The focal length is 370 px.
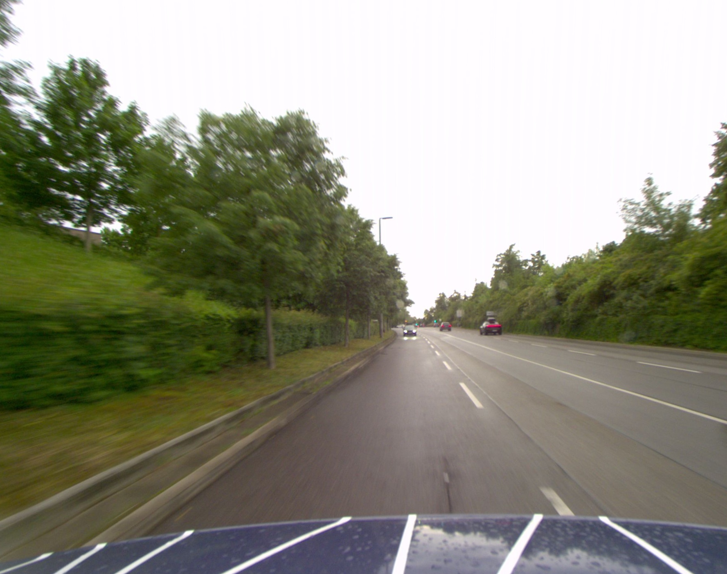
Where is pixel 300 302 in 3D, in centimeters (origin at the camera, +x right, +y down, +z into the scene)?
(-432, 124, 2811)

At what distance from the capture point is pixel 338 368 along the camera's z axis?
39.9ft

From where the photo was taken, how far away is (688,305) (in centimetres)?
1494

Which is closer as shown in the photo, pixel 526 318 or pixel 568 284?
pixel 568 284

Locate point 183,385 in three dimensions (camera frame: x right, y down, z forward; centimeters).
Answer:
(-321, 185, 720)

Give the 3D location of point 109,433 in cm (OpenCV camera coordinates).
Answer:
(-299, 179, 476)

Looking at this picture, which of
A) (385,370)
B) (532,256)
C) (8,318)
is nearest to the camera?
(8,318)

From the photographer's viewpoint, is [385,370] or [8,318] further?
[385,370]

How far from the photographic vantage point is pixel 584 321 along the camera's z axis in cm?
2366

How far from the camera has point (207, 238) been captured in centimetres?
725

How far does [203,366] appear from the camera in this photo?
8.05 meters

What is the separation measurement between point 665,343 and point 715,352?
284cm

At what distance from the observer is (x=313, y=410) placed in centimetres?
740

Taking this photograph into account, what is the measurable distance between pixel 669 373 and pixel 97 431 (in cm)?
1309

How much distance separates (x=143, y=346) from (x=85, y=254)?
15.8 metres

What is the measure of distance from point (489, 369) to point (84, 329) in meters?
11.2

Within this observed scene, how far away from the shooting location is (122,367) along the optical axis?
213 inches

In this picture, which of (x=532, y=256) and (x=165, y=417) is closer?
(x=165, y=417)

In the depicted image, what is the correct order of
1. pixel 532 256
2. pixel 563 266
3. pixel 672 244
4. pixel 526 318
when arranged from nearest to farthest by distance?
pixel 672 244 < pixel 563 266 < pixel 526 318 < pixel 532 256

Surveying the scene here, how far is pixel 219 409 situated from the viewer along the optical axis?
629 centimetres

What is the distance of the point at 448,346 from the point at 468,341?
18.8ft

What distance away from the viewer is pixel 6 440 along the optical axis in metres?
4.20

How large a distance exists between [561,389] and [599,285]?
16.7 meters
